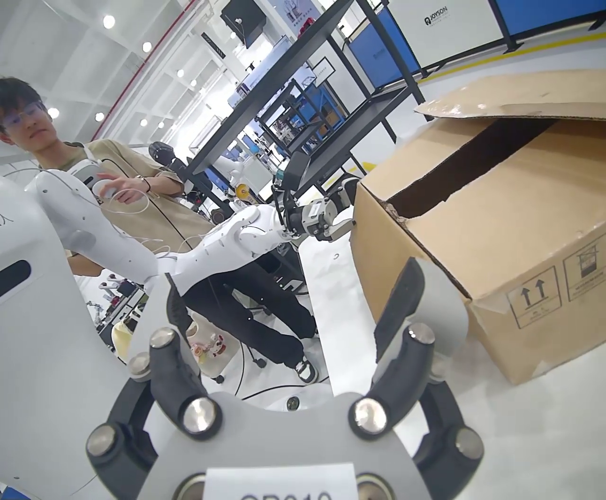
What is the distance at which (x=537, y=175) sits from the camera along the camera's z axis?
0.172 meters

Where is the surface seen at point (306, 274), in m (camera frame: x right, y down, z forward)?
(0.025, 0.072, 0.642)

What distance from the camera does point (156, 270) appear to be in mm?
552

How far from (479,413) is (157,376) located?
305mm

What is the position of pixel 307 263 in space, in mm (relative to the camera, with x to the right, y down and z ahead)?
(31, 46, 679)

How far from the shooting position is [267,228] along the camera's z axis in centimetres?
48.7

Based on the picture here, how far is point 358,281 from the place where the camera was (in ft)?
1.569

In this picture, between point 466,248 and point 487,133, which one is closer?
point 466,248

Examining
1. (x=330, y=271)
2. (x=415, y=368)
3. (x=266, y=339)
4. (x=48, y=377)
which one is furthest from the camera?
(x=266, y=339)

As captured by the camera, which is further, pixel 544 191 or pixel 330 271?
pixel 330 271

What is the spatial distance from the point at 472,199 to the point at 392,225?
79mm

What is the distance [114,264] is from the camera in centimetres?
48.4

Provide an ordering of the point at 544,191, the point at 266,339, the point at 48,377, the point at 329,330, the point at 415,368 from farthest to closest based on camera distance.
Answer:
the point at 266,339, the point at 329,330, the point at 48,377, the point at 544,191, the point at 415,368

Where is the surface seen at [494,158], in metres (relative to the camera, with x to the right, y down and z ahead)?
(0.266, -0.124, 0.289)

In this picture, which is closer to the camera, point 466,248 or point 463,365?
point 466,248

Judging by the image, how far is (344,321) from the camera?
1.413 ft

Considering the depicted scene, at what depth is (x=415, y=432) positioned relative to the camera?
0.814 feet

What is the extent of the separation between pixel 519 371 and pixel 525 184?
170 mm

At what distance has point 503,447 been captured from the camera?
7.48 inches

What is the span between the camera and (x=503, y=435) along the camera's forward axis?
19.5 centimetres

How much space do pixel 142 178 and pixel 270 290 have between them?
27.59 inches

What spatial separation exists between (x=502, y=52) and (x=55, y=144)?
346.3 centimetres

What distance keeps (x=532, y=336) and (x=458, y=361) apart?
109 millimetres
